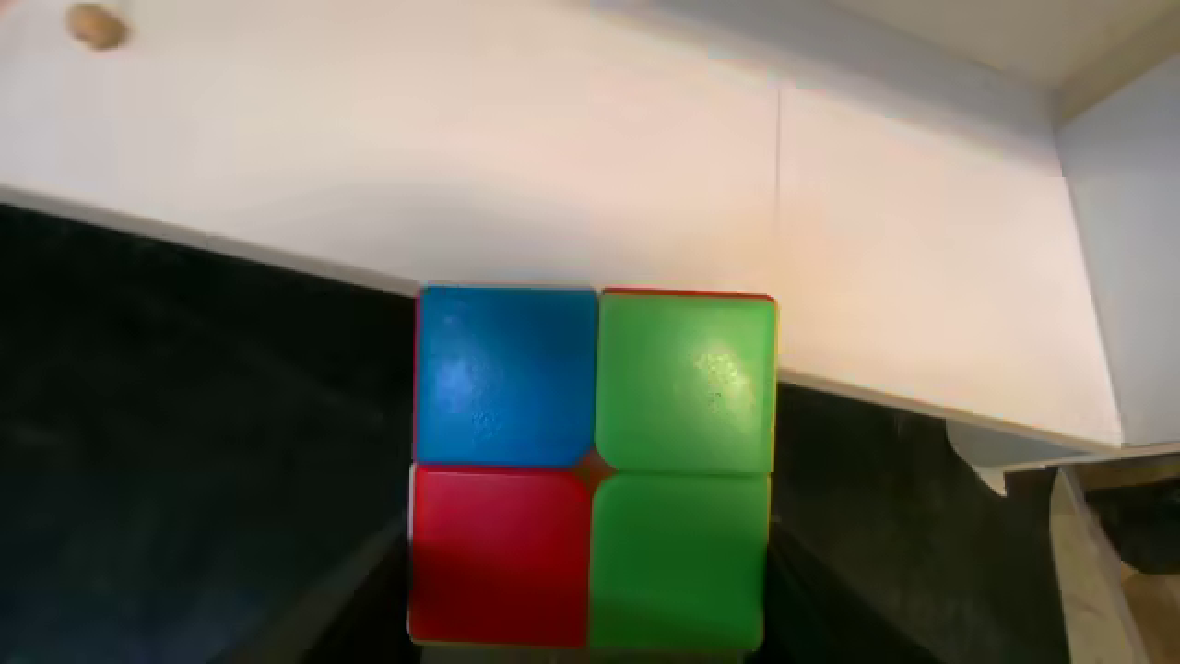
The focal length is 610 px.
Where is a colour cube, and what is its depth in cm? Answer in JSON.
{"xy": [596, 397], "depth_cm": 8.2}
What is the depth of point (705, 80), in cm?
26.7
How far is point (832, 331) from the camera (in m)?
0.241
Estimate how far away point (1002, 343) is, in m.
0.267
